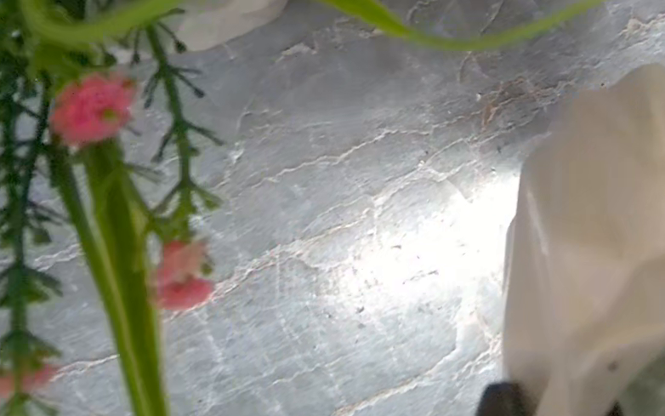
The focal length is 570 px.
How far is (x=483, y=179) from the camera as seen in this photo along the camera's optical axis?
233 mm

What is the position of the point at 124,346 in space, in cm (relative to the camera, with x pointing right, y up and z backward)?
(-3.6, -2.3, -13.5)

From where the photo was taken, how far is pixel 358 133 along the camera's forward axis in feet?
0.763

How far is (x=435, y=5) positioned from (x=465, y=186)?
2.75 inches

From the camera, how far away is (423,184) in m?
0.236

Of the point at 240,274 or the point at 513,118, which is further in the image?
the point at 240,274

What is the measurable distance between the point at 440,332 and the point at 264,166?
9.7 cm

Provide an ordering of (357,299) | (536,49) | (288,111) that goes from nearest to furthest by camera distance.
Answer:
(536,49)
(288,111)
(357,299)

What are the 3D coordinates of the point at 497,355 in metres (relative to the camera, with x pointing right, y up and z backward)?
(0.072, -0.061, -0.256)

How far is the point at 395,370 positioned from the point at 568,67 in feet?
0.460

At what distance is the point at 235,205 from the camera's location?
0.247m

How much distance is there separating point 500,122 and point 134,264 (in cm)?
14.2

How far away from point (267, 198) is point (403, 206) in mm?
51

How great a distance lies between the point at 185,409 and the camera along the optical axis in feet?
0.907

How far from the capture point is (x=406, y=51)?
0.220 metres

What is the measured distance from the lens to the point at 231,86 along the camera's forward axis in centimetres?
23.2

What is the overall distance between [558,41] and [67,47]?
169 millimetres

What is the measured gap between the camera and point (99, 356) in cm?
27.2

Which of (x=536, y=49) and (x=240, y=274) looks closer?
(x=536, y=49)

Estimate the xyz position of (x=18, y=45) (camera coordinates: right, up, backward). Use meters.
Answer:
(-0.047, 0.025, -0.109)

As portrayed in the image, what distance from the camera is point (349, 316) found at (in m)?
0.257

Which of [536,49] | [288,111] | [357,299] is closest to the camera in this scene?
[536,49]

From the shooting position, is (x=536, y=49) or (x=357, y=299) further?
(x=357, y=299)
